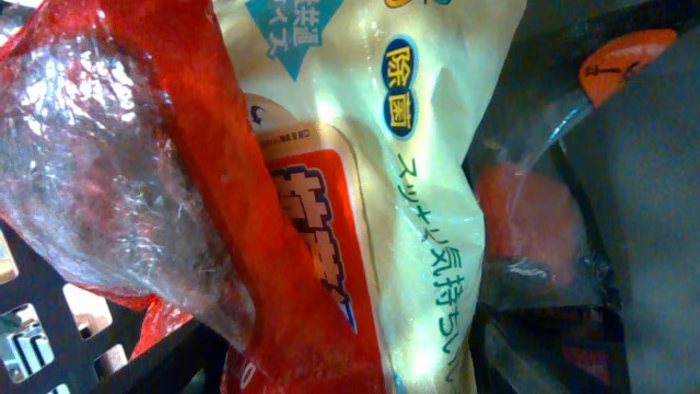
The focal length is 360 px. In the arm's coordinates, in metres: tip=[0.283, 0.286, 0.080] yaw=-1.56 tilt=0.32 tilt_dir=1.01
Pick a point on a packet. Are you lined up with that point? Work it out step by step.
Packet: at (368, 74)
Going straight down, the gripper lands at: (347, 323)
Error right in the picture ~ 0.005 m
Error up in the picture ~ 0.063 m
Picture right, in the arm's axes = (cos(yaw), sin(yaw)) = (cos(-1.56), sin(-1.56)) = (0.011, -1.000)
Picture up, in the arm's axes = (-sin(yaw), cos(yaw)) = (1.000, 0.011)
Move = error right * picture right + error up * picture up = 0.005 * (0.011, -1.000) + 0.063 * (1.000, 0.011) = (0.063, -0.004) m
Target = tip + move = (0.283, 0.286) + (0.063, -0.004) = (0.346, 0.282) m
Length of the move = sqrt(0.063**2 + (-0.004)**2) = 0.063 m
Lined up (within 0.02 m)? 0.063 >= 0.02, so no
